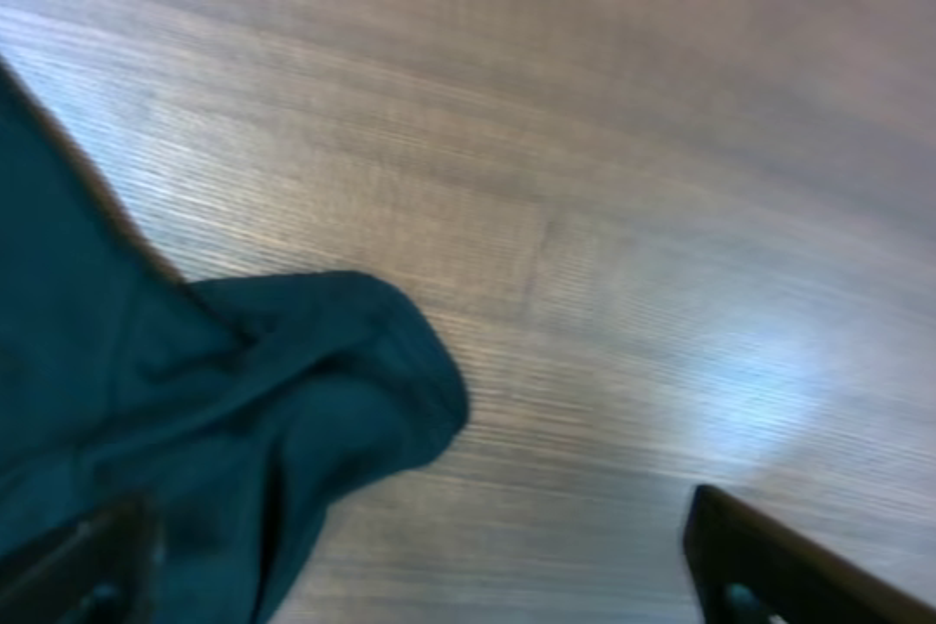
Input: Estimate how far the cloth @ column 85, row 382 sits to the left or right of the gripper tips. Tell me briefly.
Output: Approximately 12.1 centimetres left.
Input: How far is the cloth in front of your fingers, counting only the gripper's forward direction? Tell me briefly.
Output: The cloth: 9.6 centimetres.
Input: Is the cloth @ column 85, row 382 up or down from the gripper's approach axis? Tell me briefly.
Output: The gripper should go down.
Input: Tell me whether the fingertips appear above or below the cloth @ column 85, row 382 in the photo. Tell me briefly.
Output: The fingertips appear below the cloth @ column 85, row 382 in the photo.
